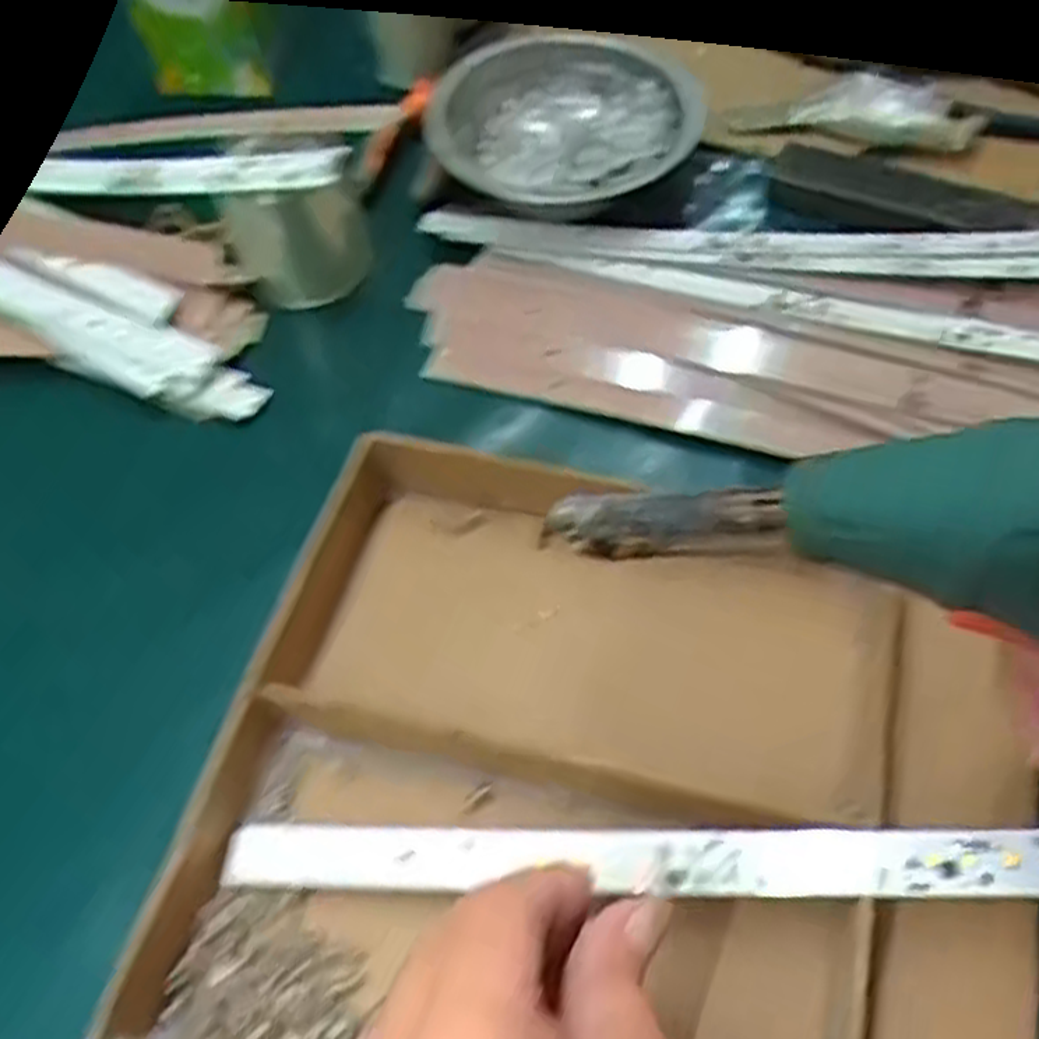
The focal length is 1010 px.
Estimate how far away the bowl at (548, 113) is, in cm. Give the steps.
Endpoints: (422, 124), (705, 124)
Real size ≈ 13.5 cm
Apparent size = 705 - 422 = 283 px
Depth = focal length · real size / apparent size = 1010 · 13.5 / 283 = 48.2 cm
